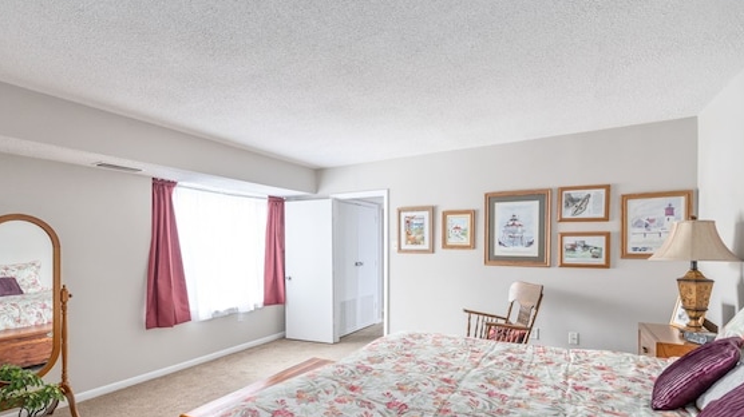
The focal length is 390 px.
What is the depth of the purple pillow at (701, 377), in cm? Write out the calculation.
Edges: (652, 408), (736, 337)
Physical span: about 39.4 cm
Apparent span = sqrt((736 - 652)^2 + (408 - 337)^2) = 110 px
Distance from the camera = focal length * physical span / apparent span = 390 * 39.4 / 110 = 139.7 cm
